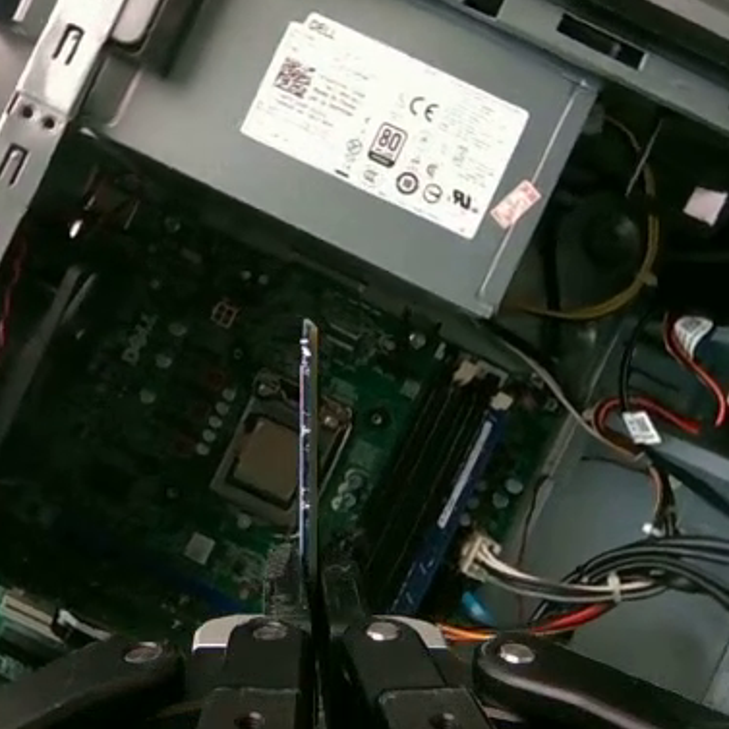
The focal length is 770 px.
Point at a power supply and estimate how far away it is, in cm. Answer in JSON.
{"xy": [362, 145], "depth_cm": 23.1}
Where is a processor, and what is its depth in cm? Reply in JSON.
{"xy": [267, 463], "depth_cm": 36.9}
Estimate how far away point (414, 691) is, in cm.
9.6
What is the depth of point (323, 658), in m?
0.125
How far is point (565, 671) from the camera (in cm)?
10.1
